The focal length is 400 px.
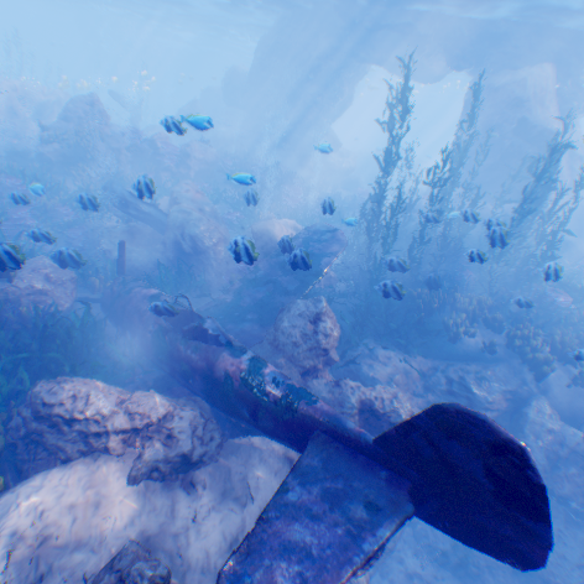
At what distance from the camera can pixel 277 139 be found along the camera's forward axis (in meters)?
32.1

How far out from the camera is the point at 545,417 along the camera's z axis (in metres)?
10.9

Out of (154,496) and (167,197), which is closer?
(154,496)

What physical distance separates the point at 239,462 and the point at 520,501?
4.23 m

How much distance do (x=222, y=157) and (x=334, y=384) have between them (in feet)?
70.3

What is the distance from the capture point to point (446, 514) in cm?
503

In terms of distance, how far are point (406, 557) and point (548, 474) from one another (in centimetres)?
482

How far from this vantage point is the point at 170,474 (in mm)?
6546

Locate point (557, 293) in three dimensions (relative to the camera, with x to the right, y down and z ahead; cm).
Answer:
(985, 0, 1488)

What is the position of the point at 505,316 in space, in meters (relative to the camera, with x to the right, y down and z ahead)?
(7.26, 0.76, 13.69)

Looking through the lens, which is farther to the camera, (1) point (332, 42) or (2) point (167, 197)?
(1) point (332, 42)

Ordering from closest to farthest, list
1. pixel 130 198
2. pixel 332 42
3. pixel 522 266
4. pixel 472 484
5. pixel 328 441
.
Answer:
1. pixel 472 484
2. pixel 328 441
3. pixel 130 198
4. pixel 522 266
5. pixel 332 42

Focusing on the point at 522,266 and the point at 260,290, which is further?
the point at 522,266

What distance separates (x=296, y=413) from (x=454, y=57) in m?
25.3

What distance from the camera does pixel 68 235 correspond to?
16.0 meters

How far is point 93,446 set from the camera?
6.37m

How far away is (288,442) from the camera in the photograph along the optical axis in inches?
259

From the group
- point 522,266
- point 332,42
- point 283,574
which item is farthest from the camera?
point 332,42

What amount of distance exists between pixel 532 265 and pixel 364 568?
555 inches

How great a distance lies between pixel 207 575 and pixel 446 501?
3146 millimetres

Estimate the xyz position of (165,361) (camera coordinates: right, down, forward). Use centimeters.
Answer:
(-271, 145, 855)

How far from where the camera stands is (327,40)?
27587mm

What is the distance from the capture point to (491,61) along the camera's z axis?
73.1 feet
